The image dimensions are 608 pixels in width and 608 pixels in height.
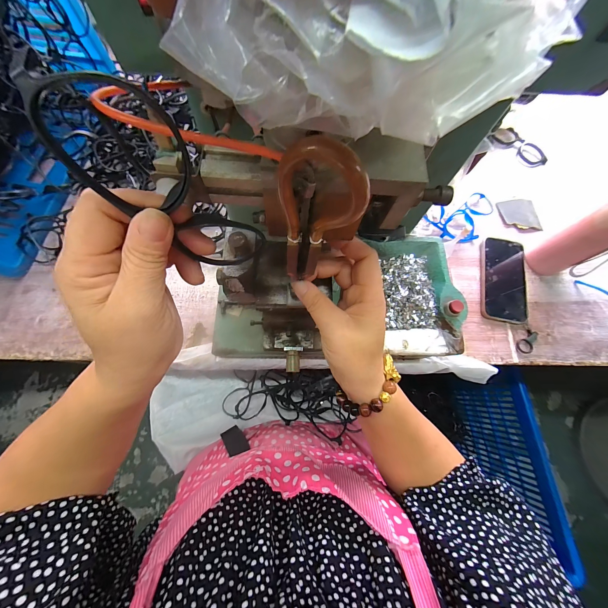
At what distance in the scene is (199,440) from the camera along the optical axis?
482mm

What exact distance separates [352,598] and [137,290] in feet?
0.816

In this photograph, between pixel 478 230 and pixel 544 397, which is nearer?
pixel 478 230

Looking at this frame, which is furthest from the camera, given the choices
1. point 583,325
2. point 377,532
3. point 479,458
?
point 479,458

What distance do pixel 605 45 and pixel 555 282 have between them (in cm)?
46.5

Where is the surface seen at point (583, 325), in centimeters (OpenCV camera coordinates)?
(49.8, 3.9, 46.6)

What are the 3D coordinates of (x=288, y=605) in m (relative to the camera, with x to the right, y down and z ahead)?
(-0.010, 0.196, 0.169)

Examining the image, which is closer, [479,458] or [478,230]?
[478,230]

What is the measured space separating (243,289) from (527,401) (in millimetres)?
900

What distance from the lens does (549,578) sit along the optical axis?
8.12 inches

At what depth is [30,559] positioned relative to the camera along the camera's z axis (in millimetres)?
176

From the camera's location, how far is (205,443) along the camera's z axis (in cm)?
47.5

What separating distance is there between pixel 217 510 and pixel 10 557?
132mm

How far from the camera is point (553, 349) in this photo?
1.483 feet

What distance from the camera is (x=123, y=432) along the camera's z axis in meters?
0.220

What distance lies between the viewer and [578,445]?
110.6cm

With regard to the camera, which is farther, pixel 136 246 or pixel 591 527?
pixel 591 527

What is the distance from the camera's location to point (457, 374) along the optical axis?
1.458 feet

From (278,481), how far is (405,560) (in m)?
0.115

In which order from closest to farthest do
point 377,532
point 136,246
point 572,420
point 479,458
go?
point 136,246
point 377,532
point 479,458
point 572,420

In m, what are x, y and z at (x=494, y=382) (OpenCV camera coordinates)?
(0.631, 0.262, 0.865)

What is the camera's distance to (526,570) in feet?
0.670

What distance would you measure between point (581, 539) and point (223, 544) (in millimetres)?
1600
